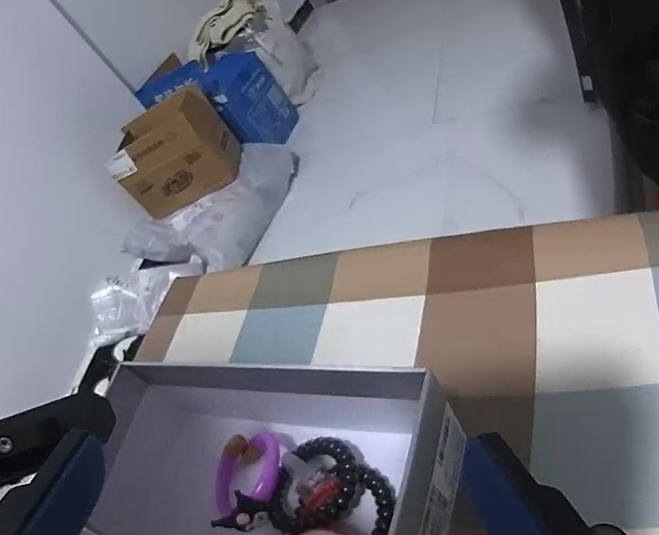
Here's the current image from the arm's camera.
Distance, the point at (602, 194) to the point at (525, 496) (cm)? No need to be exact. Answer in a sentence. The distance from the point at (602, 194) to the point at (525, 496) is 82 centimeters.
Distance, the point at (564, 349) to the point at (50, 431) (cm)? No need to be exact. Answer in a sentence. The distance from the point at (564, 349) to the point at (50, 431) is 21 centimeters.
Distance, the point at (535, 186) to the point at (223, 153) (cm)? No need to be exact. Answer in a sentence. The distance from the point at (535, 186) to the point at (223, 153) is 70 centimeters.
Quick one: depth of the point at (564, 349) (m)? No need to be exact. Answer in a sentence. Seen from the camera, the point at (564, 349) lies at a depth of 0.20 meters.
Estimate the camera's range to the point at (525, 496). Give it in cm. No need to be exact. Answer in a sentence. In camera coordinates, the point at (525, 496) has a depth of 8 centimeters.
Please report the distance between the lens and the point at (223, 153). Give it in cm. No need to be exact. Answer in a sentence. The point at (223, 153) is at a depth of 109 centimeters.
